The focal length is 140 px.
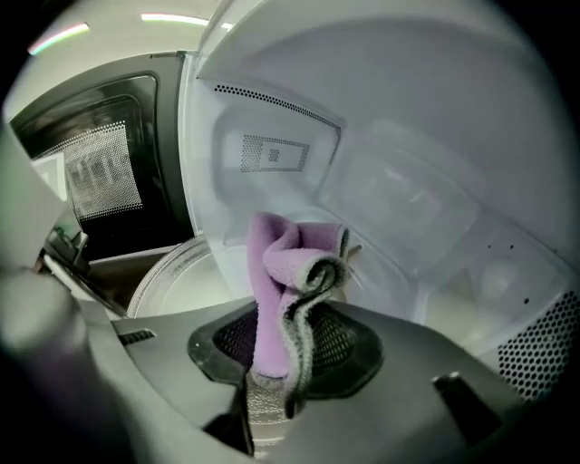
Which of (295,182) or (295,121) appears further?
(295,182)

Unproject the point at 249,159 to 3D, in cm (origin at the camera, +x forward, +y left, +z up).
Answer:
(18.7, 6.0, 10.8)

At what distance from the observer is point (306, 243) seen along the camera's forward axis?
0.10 metres

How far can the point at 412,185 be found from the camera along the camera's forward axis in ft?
0.56

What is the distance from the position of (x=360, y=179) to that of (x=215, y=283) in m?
0.29

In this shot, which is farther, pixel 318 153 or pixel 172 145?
pixel 318 153

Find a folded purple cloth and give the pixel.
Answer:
[283, 273]

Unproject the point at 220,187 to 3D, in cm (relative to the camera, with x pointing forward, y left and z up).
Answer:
(17.1, 9.4, 6.0)

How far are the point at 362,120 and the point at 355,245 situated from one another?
0.698ft

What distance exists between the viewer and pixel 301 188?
284 mm

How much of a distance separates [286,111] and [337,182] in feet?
0.61

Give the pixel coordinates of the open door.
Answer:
[104,172]

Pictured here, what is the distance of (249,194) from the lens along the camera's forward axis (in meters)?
0.22

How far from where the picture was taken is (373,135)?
0.597 ft

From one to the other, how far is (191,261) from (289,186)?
212 mm

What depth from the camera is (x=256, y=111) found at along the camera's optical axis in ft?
0.42

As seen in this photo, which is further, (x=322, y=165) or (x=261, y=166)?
(x=322, y=165)

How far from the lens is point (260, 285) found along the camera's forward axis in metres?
0.08

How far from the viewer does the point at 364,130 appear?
0.610 feet
